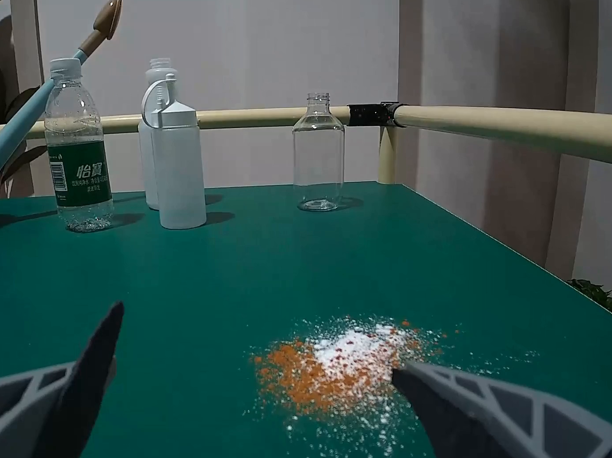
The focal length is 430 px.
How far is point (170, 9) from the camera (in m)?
1.509
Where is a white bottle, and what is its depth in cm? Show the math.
Location: (176, 140)
Opposite edges: (153, 154), (200, 146)
Apparent size = √((200 - 153)² + (154 - 146)²) = 48 px
Physical size ≈ 5.0 cm
Depth = focal length × physical size / apparent size = 430 × 5.0 / 48 = 44.8 cm
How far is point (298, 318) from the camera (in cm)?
26.4
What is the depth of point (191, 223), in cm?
46.7
